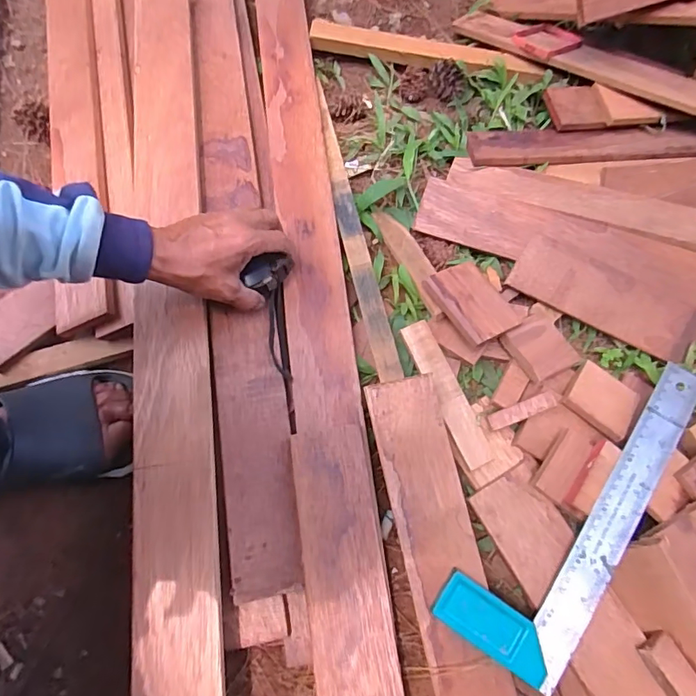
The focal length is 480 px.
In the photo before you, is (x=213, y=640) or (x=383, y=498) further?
(x=383, y=498)

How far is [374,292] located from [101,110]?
15.00 inches

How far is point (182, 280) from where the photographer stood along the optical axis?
40.0 centimetres

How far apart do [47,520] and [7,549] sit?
4.1 cm

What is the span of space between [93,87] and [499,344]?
21.57 inches

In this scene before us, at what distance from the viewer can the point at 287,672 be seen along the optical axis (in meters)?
0.423

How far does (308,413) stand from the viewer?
1.513 feet

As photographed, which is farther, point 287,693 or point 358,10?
point 358,10

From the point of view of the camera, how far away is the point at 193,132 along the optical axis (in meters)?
0.524

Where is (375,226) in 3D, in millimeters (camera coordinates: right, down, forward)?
(32, -141, 547)

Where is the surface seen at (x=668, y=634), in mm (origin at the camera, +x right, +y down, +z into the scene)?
(263, 234, 389)

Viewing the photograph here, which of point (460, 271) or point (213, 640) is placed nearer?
point (213, 640)

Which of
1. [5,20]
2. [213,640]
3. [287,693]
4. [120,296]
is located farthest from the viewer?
[5,20]

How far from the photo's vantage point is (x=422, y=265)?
1.661 ft

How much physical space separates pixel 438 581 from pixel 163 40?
65.5 centimetres

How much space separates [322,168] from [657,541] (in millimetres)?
491

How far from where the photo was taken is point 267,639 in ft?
1.351

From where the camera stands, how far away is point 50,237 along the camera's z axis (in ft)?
1.104

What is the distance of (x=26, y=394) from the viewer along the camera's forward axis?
0.457 metres

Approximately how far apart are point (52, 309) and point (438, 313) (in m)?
0.399

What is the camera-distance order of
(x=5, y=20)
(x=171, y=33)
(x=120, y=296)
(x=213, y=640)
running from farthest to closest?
1. (x=5, y=20)
2. (x=171, y=33)
3. (x=120, y=296)
4. (x=213, y=640)

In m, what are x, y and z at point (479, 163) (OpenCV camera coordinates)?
(0.160, -0.223, 0.563)

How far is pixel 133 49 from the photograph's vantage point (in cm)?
56.7
